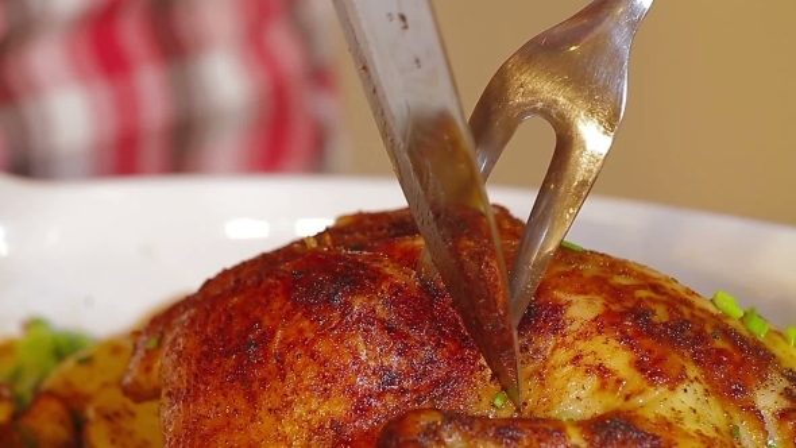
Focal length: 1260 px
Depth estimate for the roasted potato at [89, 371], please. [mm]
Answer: 440
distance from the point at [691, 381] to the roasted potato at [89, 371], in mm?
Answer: 217
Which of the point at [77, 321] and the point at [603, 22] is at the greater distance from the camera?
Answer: point at [77, 321]
